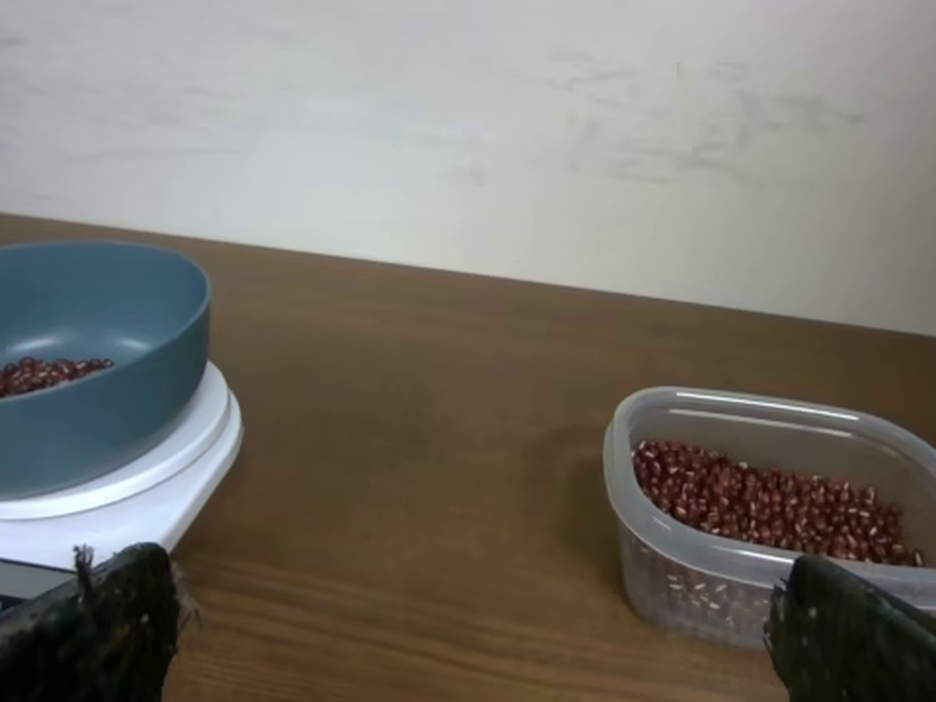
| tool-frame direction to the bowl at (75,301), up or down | down |
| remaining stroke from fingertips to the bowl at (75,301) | 27 cm |
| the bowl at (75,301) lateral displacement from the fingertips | left: 24 cm |
